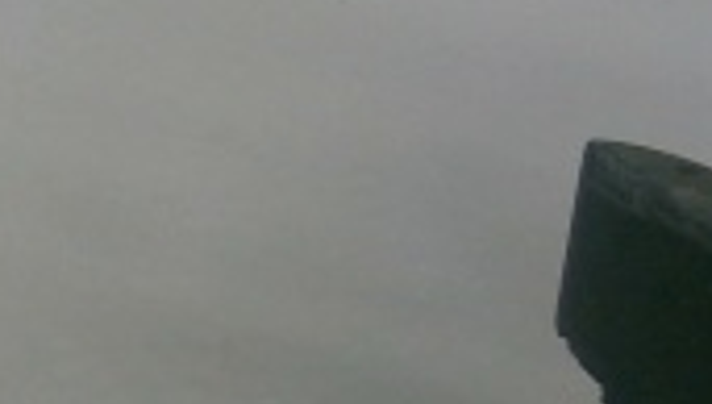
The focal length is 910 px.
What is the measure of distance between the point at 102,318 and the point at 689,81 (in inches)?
4.18

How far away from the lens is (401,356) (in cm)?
13.8

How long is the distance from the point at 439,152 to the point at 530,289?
0.027 metres

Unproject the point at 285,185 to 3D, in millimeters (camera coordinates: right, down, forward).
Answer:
(-12, -3, 150)

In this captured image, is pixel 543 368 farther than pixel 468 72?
No

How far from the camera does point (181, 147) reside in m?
0.151

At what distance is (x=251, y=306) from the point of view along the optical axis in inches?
5.47

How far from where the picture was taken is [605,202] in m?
0.098

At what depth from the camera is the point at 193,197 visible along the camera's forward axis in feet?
0.481

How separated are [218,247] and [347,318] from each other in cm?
2.3

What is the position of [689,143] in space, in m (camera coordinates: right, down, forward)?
(0.053, -0.009, 0.161)

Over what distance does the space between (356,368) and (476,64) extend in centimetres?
6.0

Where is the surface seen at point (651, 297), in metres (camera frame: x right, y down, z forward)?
(0.027, 0.009, 0.093)

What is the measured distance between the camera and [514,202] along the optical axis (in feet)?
0.501

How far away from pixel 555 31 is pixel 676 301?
0.090 meters

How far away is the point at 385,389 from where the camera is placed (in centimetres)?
13.5

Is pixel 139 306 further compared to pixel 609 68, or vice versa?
pixel 609 68

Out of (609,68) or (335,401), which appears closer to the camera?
(335,401)

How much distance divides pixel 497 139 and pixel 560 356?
0.038 metres

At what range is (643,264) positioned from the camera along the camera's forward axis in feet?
0.307

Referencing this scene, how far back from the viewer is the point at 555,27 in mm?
170
